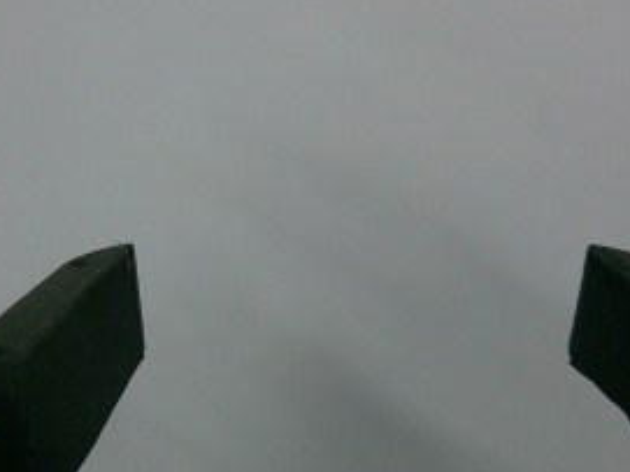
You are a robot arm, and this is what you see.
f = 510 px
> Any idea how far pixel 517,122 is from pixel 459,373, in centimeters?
11.9
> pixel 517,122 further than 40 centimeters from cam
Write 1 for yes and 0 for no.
0
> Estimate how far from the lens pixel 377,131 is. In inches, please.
7.9
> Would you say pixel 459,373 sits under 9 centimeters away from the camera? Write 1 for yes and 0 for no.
0
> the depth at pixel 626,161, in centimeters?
21.2
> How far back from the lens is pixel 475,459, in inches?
5.4
